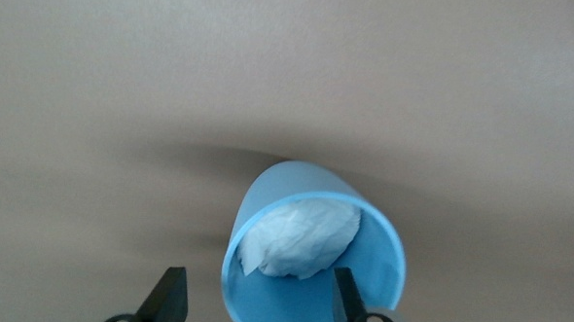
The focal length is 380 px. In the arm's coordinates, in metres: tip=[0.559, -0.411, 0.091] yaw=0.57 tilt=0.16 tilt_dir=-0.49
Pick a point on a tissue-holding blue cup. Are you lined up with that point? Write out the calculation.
Tissue-holding blue cup: at (284, 313)
Going straight down, the gripper lands at: (257, 242)
Error right in the image: about 0.012 m
Error up in the image: about -0.028 m
Image right, in the arm's axes = (cos(yaw), sin(yaw)) = (cos(0.57), sin(0.57)) = (0.842, 0.540)
Image up, in the arm's axes = (-sin(yaw), cos(yaw)) = (-0.540, 0.842)
Move = error right * image right + error up * image up = 0.012 * (0.842, 0.540) + (-0.028) * (-0.540, 0.842) = (0.025, -0.017) m
Target = tip + move = (0.559, -0.411) + (0.025, -0.017) = (0.584, -0.428) m
Distance to move = sqrt(0.025^2 + (-0.017)^2) = 0.030 m
Lined up (within 0.02 m)? 0.030 >= 0.02, so no
